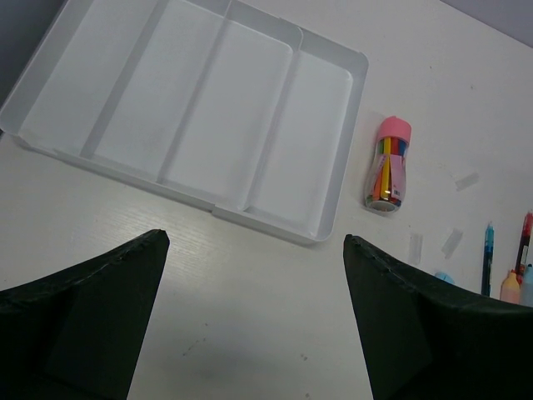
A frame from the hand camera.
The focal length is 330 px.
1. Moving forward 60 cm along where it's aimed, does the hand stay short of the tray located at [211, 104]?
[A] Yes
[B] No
B
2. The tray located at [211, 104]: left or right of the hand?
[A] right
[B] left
B
